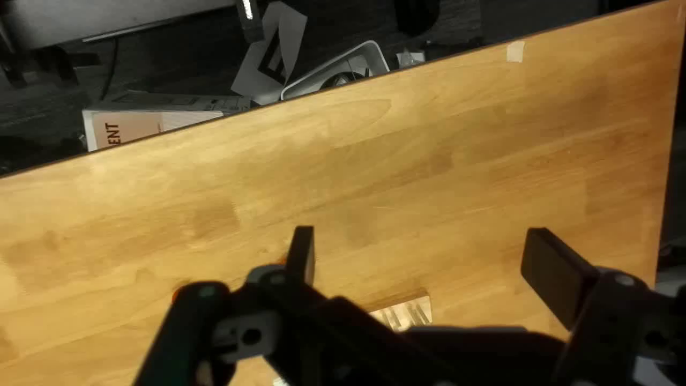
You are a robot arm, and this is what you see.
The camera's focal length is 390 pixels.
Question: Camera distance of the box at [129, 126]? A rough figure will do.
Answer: Roughly 32 inches

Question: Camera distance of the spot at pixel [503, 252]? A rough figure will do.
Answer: Roughly 24 inches

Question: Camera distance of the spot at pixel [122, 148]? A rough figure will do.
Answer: Roughly 18 inches

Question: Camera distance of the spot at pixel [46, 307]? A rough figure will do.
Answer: Roughly 19 inches

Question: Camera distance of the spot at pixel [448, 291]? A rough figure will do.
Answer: Roughly 24 inches

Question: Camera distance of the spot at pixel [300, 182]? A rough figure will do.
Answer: Roughly 20 inches

